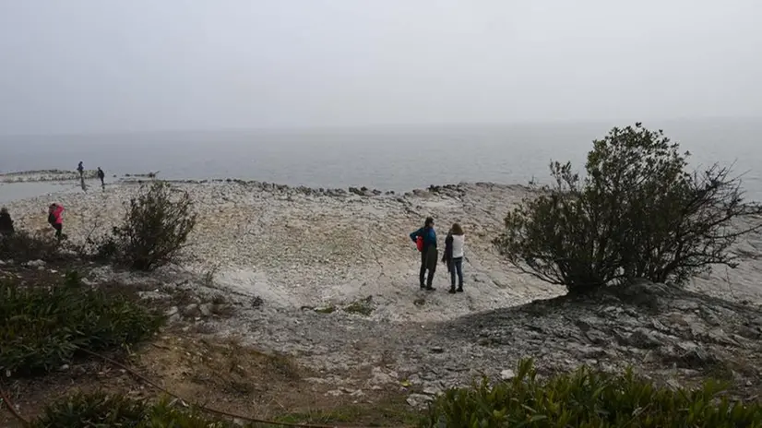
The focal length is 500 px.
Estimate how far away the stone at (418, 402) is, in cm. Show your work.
Opposite edges: (406, 398), (431, 401)
Real size ~ 32.3 cm
Size in the image = sqrt((431 - 406)**2 + (401 - 398)**2) = 25 px
Distance from the camera = focal length * real size / size in the image = 500 * 32.3 / 25 = 646.0 cm
